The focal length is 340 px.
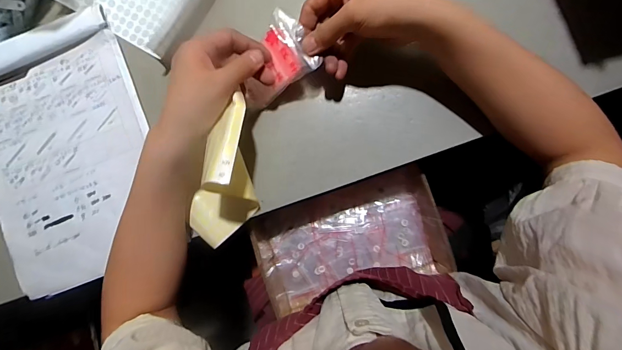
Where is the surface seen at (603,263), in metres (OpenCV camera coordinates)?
(0.213, 0.064, 0.245)

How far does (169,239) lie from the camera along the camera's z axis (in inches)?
14.66

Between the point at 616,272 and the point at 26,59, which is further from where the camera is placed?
the point at 26,59

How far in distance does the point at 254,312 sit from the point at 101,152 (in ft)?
1.105

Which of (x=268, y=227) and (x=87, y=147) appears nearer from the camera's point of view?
(x=87, y=147)

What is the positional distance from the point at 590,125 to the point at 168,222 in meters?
0.443

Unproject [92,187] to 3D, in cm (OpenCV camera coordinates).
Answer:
(-27.3, 1.6, 42.0)

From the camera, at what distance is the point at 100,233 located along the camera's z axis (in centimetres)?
41.9

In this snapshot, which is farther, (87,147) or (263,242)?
(263,242)

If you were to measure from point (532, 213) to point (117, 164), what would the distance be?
463 mm

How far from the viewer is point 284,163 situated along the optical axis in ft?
1.378

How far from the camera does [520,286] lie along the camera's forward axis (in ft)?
0.885

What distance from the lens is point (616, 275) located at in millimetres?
239

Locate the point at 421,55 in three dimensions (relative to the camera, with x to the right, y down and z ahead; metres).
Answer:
(0.127, -0.137, 0.386)

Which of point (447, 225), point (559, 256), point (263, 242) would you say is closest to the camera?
point (559, 256)

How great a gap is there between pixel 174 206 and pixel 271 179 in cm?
11.6

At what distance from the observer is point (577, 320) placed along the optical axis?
21.4cm

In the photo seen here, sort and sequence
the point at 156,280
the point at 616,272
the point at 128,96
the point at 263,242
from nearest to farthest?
the point at 616,272 < the point at 156,280 < the point at 128,96 < the point at 263,242

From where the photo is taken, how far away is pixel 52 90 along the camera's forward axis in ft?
1.378

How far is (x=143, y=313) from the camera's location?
0.363m

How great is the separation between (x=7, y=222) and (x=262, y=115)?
0.347 meters

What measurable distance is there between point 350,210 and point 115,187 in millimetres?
320

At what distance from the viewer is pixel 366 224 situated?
0.507m
